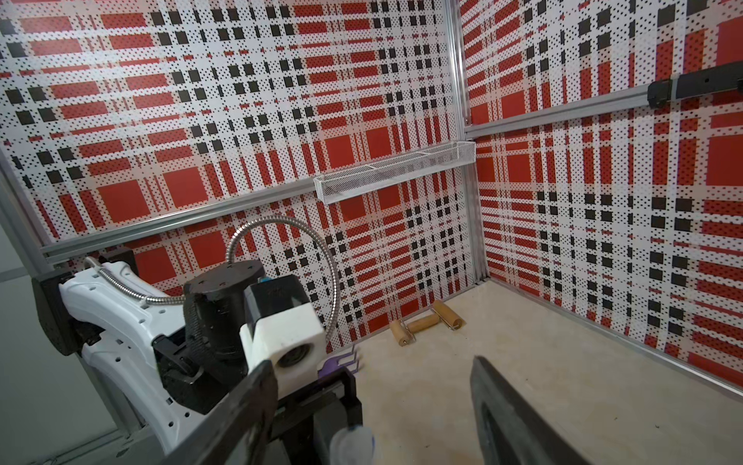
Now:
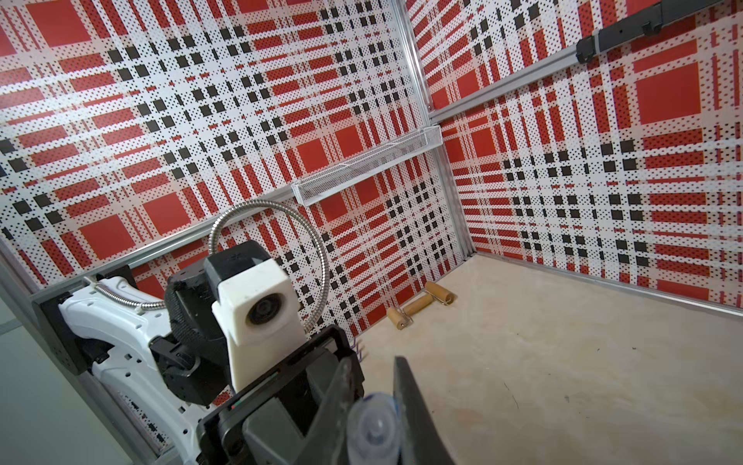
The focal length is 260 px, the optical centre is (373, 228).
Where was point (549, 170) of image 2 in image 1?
[587, 211]
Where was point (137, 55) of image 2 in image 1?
[179, 21]
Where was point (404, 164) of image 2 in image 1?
[431, 175]
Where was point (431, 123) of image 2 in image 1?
[466, 138]
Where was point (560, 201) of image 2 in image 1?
[592, 246]
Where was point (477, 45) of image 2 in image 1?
[531, 66]
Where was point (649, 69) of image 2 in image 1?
[730, 128]
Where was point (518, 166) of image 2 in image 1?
[552, 200]
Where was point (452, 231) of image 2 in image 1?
[468, 252]
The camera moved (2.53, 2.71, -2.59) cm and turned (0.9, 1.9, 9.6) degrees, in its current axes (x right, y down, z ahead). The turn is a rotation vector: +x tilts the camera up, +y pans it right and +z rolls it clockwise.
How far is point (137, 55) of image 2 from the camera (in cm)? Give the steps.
Same point in image 1: (179, 21)
Lens distortion: small, but non-square pixels can throw off triangulation
Estimated depth: about 53.5 cm
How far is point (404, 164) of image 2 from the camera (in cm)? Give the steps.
Same point in image 1: (431, 175)
Lens distortion: small
Corrected for the turn = (431, 175) rotated by (-0.9, -1.9, -9.6) degrees = (413, 171)
Shift in x = 413 - 404 = 9 px, too small to triangulate
Estimated depth: about 83.1 cm
